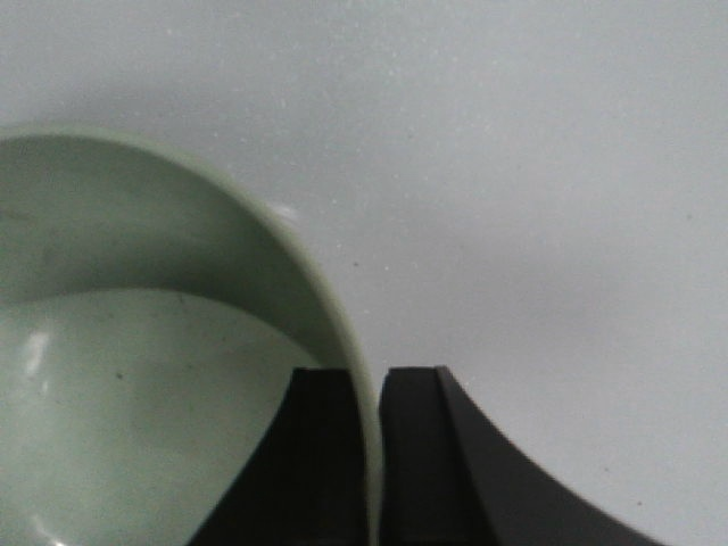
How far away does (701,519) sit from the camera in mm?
165

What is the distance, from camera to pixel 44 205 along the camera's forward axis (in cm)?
13.8

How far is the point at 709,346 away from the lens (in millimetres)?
167

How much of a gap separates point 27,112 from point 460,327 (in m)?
0.150

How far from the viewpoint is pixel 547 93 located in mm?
172

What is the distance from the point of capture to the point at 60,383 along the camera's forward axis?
15.9 cm

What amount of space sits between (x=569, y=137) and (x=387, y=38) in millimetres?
63

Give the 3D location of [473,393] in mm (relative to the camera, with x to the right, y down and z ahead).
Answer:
(34, 40, 168)

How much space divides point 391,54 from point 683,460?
0.149m

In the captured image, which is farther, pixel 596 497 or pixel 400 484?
pixel 596 497

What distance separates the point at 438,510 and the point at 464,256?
0.101 m

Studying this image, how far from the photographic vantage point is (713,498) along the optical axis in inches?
6.49

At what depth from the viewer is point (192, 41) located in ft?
0.580

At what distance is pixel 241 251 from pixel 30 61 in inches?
3.77

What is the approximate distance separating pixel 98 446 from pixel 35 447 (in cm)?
1.7

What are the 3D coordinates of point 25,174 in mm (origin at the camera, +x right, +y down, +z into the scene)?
(-77, -20, 130)

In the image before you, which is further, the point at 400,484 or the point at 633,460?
the point at 633,460

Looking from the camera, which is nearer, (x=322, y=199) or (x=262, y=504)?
(x=262, y=504)

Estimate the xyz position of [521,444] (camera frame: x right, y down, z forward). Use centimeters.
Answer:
(4.8, 5.5, 16.7)

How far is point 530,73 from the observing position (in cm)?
17.2

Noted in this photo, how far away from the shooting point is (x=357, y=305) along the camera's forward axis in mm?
171
